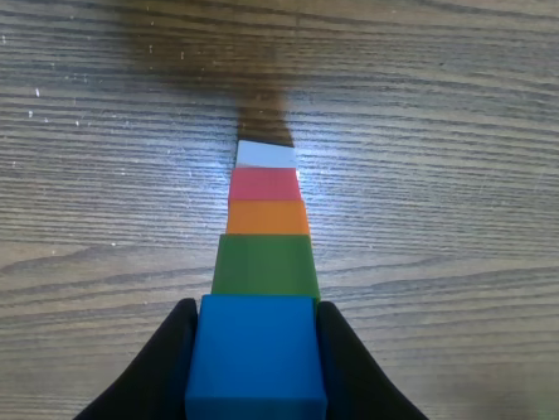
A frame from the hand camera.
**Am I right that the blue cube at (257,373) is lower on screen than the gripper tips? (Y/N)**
Y

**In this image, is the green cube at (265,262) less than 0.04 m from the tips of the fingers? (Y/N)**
Y

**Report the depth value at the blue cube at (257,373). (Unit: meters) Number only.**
0.074

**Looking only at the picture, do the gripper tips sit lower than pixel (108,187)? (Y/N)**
Y

